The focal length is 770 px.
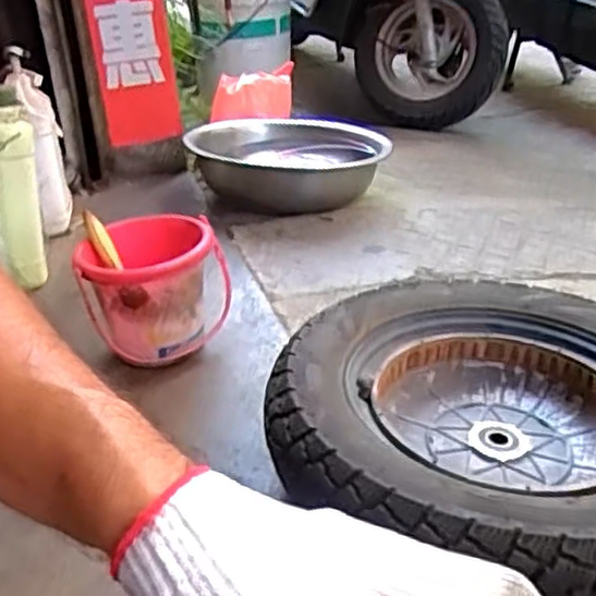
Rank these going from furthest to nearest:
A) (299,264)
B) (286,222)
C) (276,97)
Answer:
(276,97) → (286,222) → (299,264)

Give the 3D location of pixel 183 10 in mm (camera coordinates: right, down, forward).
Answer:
(-309, -776, 2027)

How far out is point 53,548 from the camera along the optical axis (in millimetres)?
681

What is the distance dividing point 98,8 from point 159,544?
130.6 centimetres

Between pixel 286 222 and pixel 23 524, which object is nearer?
pixel 23 524

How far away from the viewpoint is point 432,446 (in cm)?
71.4

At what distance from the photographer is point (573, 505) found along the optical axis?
54.5 cm

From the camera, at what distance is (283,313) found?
100.1 centimetres

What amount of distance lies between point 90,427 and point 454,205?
1286 mm

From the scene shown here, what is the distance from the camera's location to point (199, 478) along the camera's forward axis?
285mm

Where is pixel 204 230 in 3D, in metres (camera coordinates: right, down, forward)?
(-0.106, -0.077, 0.869)

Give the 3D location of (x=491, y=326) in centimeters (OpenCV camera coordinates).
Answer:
(20.0, 2.8, 79.9)

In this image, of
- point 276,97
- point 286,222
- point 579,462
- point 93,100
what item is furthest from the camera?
point 276,97

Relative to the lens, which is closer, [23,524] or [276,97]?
[23,524]

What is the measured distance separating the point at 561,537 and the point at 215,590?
32.1cm

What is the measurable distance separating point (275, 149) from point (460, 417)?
93.1cm

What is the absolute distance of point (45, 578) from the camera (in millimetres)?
657

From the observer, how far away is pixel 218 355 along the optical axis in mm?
922

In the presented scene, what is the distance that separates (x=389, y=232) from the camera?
1.265 m

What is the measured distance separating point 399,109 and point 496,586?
2.151 meters

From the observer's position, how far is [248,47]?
89.07 inches

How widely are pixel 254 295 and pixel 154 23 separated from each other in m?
0.657

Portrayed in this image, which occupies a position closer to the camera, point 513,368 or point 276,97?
point 513,368
